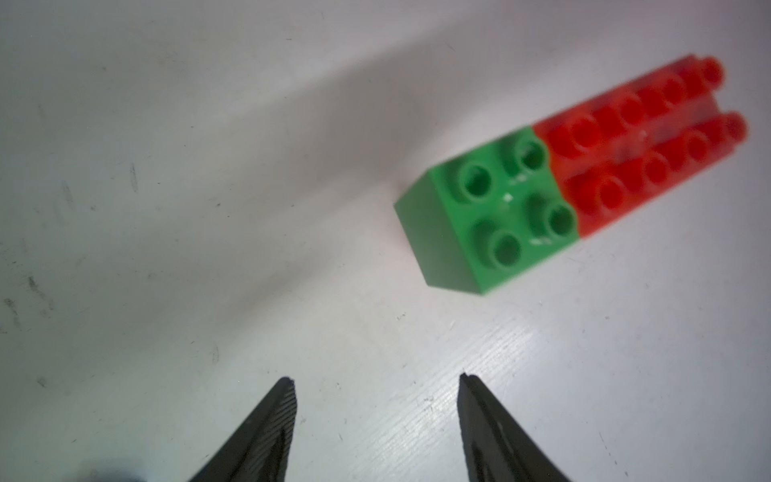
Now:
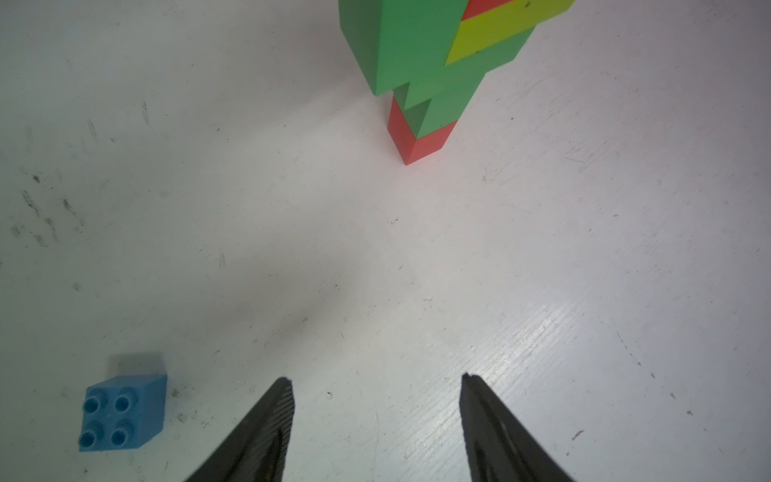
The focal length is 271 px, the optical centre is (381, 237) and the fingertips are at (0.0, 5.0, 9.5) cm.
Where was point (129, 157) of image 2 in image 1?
[112, 230]
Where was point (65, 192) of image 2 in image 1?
[31, 268]
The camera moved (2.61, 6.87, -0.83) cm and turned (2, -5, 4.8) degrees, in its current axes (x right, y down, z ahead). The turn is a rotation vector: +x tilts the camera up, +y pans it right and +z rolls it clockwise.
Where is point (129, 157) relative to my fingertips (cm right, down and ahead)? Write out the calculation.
Same point in image 1: (112, 230)
Lens distortion: small
Corrected for the turn = (112, 230) rotated by (-2, 5, -4.8) degrees = (156, 260)
Shift in y = 260 - 157 = 103 px
Pixels from centre = 260 - 237 = 23 px
Depth = (focal length * move down - pixels from centre * move ahead) / shift = (271 * 6.87 - 23 * (-0.83)) / 103 = (1861.77 - (-19.09)) / 103 = 1880.86 / 103 = 18.3 cm
Right of the camera: about -17.1 cm
Down from the camera: about -5.1 cm
Offset = (right, down, depth) - fingertips = (-17.1, -5.1, 18.3) - (0.0, 5.0, 9.5) = (-17.1, -10.1, 8.8) cm
Is that point where the fingertips would close? no
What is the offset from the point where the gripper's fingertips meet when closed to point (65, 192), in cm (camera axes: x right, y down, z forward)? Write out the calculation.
Same point in image 1: (31, 268)
Lens distortion: small
Corrected for the turn = (31, 268) rotated by (-2, 5, -4.8) degrees = (90, 300)
Shift in y = 300 - 192 = 108 px
Pixels from centre = 300 - 237 = 63 px
Depth = (focal length * move down - pixels from centre * move ahead) / shift = (271 * 6.87 - 63 * (-0.83)) / 108 = (1861.77 - (-52.29)) / 108 = 1914.06 / 108 = 17.7 cm
Right of the camera: about -20.7 cm
Down from the camera: about -2.8 cm
Offset = (right, down, depth) - fingertips = (-20.7, -2.8, 17.7) - (0.0, 5.0, 9.5) = (-20.7, -7.8, 8.2) cm
Is that point where the fingertips would close? no
